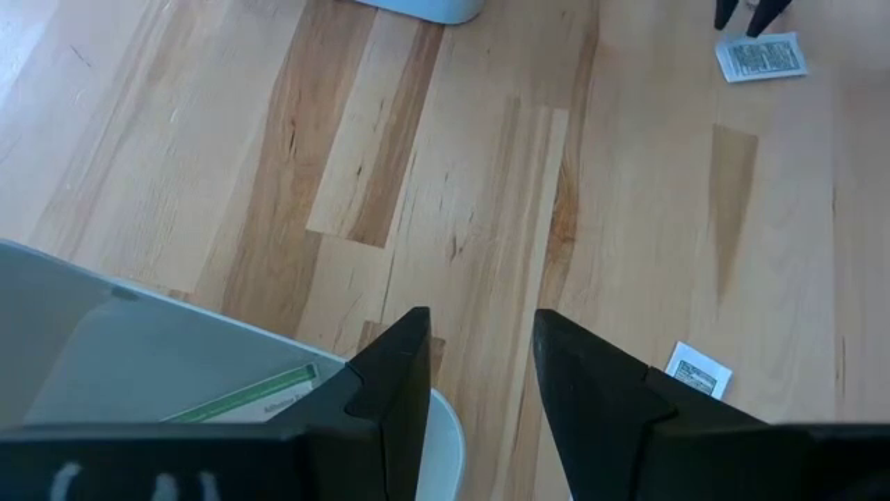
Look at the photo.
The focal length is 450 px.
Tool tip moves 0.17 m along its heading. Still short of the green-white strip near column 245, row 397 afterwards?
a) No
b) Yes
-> a
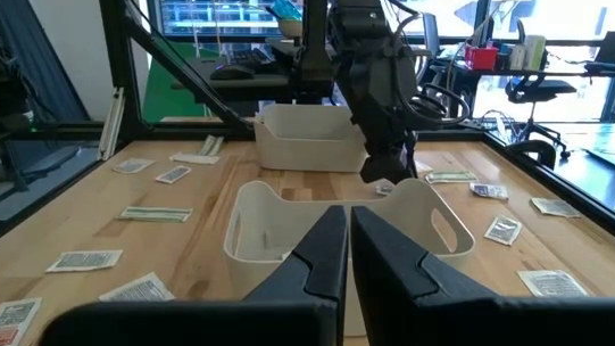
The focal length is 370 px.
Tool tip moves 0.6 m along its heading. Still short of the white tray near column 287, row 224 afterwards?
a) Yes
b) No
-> b
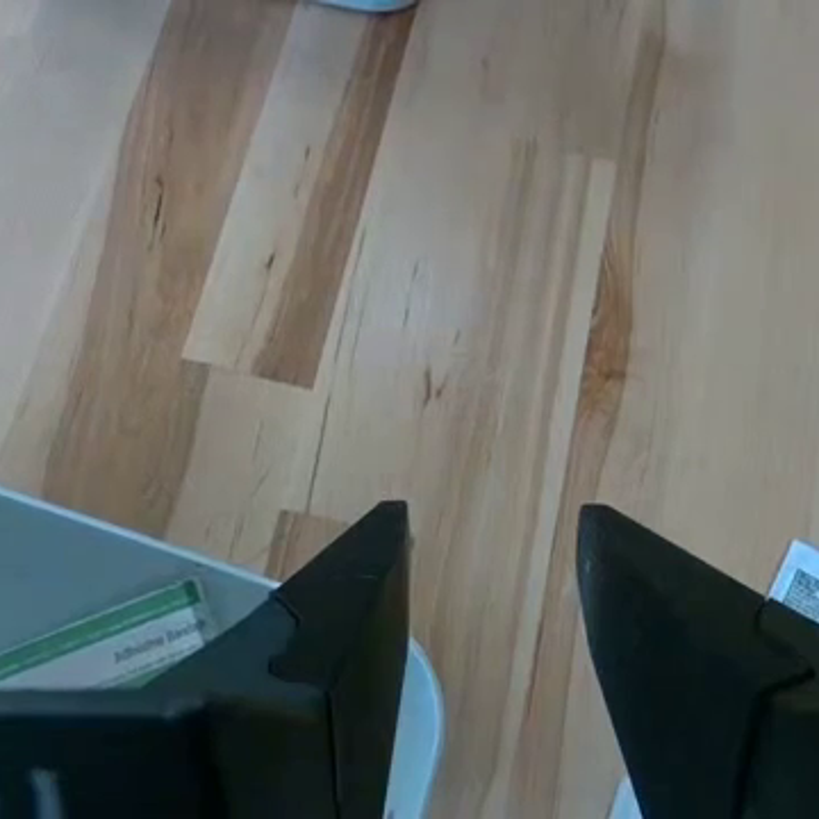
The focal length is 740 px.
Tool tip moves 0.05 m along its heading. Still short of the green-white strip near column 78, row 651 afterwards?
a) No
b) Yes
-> b
